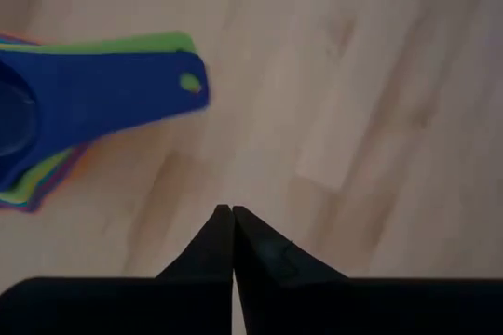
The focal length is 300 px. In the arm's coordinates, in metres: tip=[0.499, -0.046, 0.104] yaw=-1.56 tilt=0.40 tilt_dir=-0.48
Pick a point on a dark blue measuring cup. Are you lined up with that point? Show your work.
Dark blue measuring cup: pixel (6, 106)
Where the gripper would land: (193, 197)
Error right in the picture ≈ -0.094 m
Error up in the picture ≈ 0.048 m
Picture right, in the arm's axes = (cos(yaw), sin(yaw)) = (cos(-1.56), sin(-1.56)) = (0.011, -1.000)
Picture up, in the arm's axes = (-sin(yaw), cos(yaw)) = (1.000, 0.011)
Move = error right × picture right + error up × picture up = -0.094 × (0.011, -1.000) + 0.048 × (1.000, 0.011) = (0.047, 0.095) m
New position = tip + move = (0.499, -0.046) + (0.047, 0.095) = (0.546, 0.049) m
Distance to move = √(0.047² + 0.095²) = 0.106 m
Lined up (within 0.02 m)? 0.106 ≥ 0.02, so no
